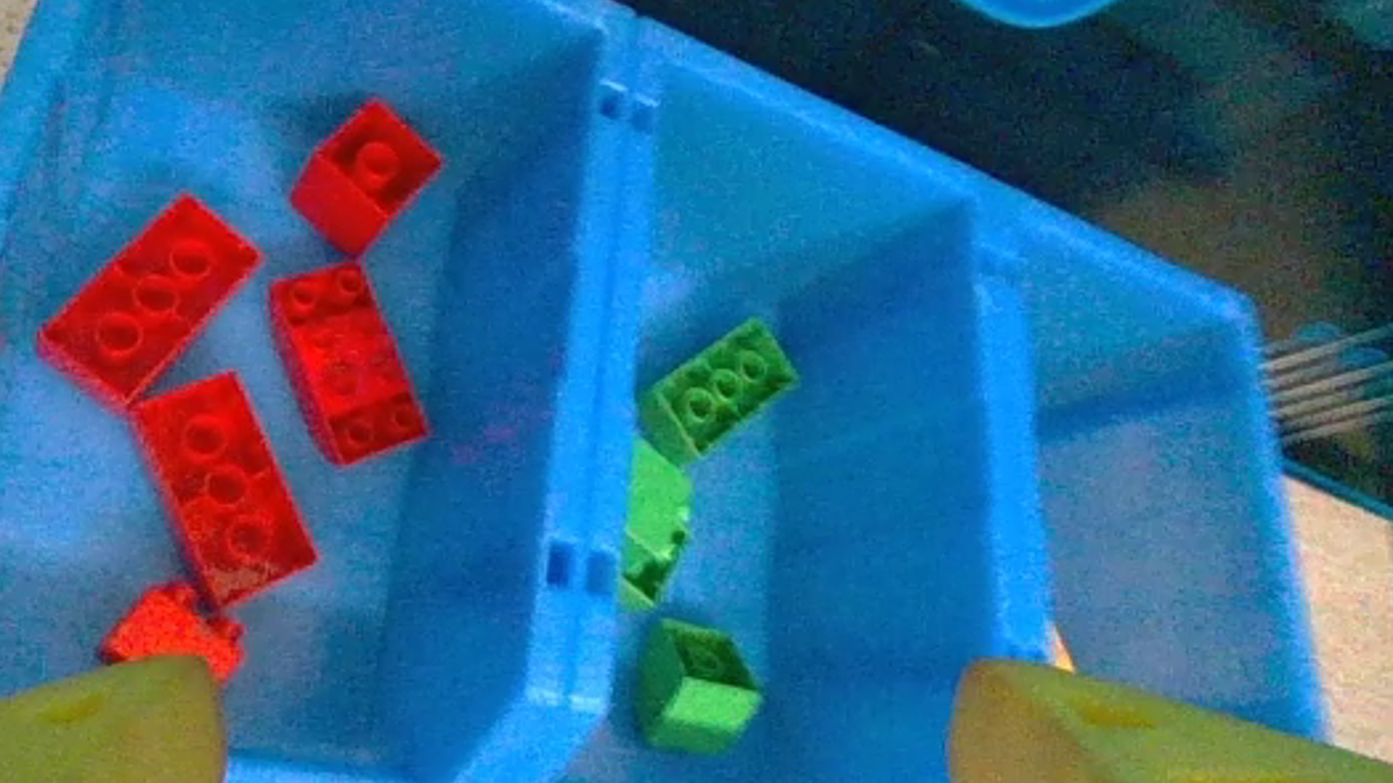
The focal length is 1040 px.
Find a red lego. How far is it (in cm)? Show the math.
Pixel: (152, 298)
Edge pixels: (75, 377), (225, 227)
Size in pixels = √((225 − 75)² + (377 − 227)²) = 212 px
True size ≈ 6.5 cm
Depth = focal length × true size / size in pixels = 1040 × 6.5 / 212 = 31.9 cm
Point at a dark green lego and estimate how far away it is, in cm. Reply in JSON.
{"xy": [659, 497], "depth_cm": 33.1}
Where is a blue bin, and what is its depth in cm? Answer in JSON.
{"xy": [1020, 441], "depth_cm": 33.7}
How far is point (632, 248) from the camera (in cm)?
28.9
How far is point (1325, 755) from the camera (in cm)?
7.0
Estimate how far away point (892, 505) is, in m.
0.352
